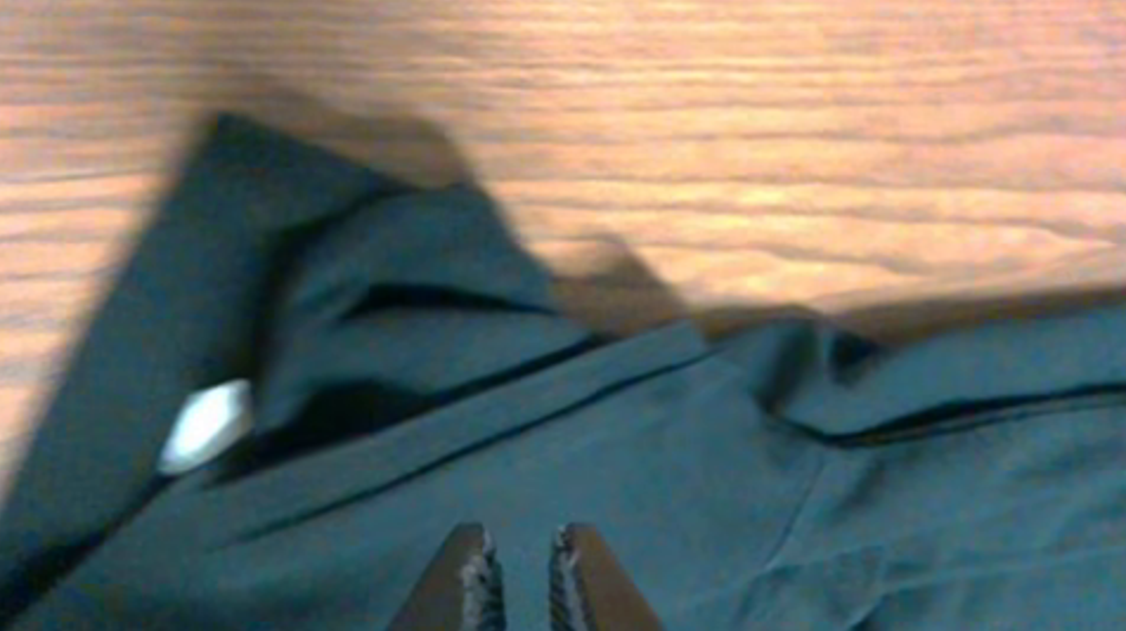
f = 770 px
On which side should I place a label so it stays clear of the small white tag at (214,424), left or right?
right
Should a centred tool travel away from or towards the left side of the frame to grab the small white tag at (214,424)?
towards
